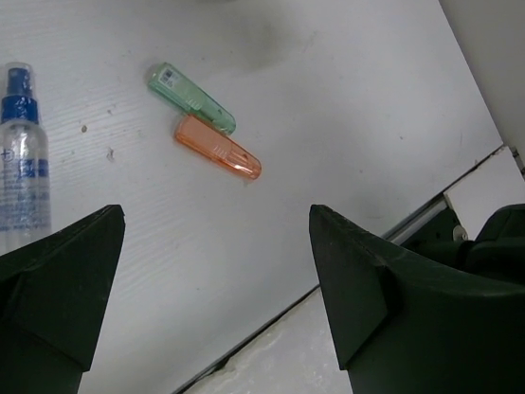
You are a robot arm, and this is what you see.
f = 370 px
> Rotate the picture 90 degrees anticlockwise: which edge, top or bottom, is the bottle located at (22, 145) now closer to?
bottom
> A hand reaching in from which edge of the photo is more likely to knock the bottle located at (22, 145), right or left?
left
